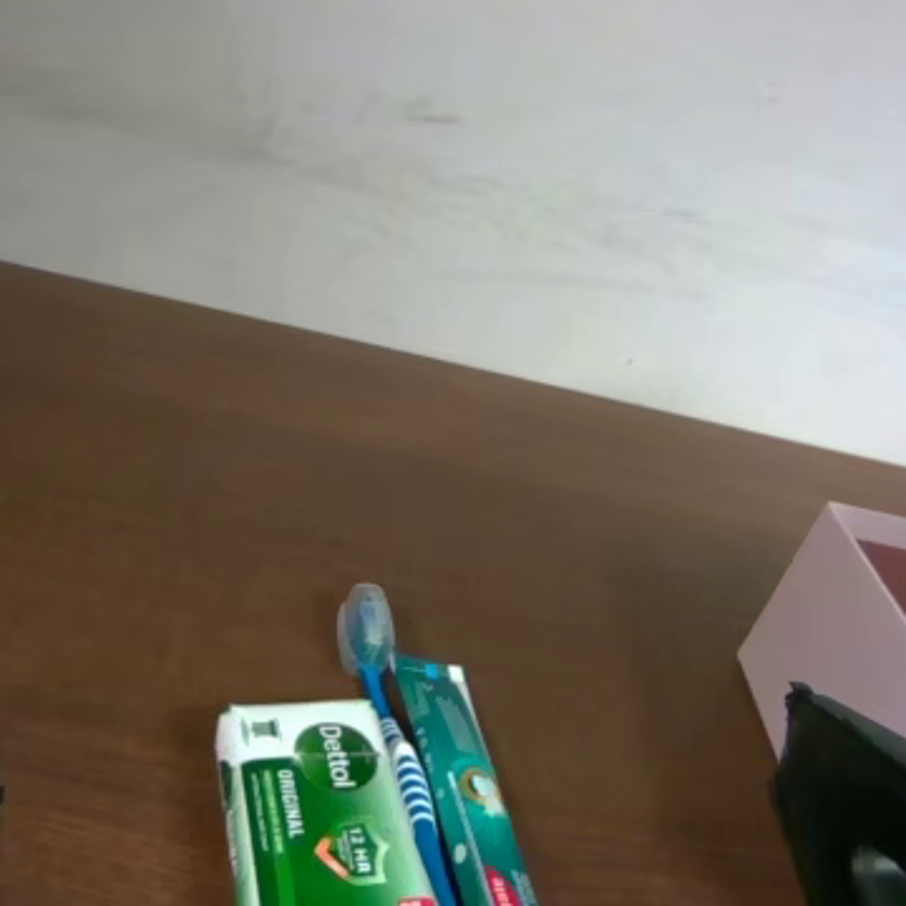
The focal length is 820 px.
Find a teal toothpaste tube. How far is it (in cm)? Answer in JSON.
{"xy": [476, 826], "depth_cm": 26.4}
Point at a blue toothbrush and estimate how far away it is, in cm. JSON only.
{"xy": [366, 627], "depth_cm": 33.0}
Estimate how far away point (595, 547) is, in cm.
45.4
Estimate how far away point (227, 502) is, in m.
0.421
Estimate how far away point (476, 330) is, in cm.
61.6
